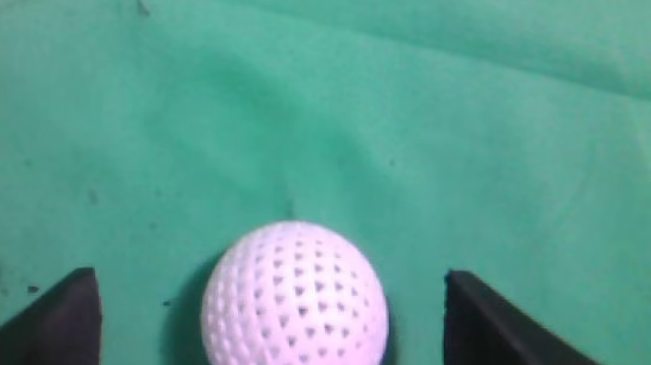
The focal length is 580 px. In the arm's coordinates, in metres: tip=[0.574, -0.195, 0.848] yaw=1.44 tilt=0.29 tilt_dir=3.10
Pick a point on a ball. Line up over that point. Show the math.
Ball: at (294, 321)
Going straight down, the gripper lands at: (267, 263)
Error right in the image ≈ 0.006 m
Error up in the image ≈ -0.008 m
Image right, in the arm's axes = (cos(yaw), sin(yaw)) = (cos(1.44), sin(1.44)) = (0.130, 0.991)
Image up, in the arm's axes = (-sin(yaw), cos(yaw)) = (-0.991, 0.130)
Move = error right × image right + error up × image up = 0.006 × (0.130, 0.991) + (-0.008) × (-0.991, 0.130) = (0.009, 0.005) m
New position = tip + move = (0.574, -0.195) + (0.009, 0.005) = (0.583, -0.190) m
Length of the move = √(0.009² + 0.005²) = 0.010 m
Lined up already (within 0.02 m)? 0.010 < 0.02, so yes
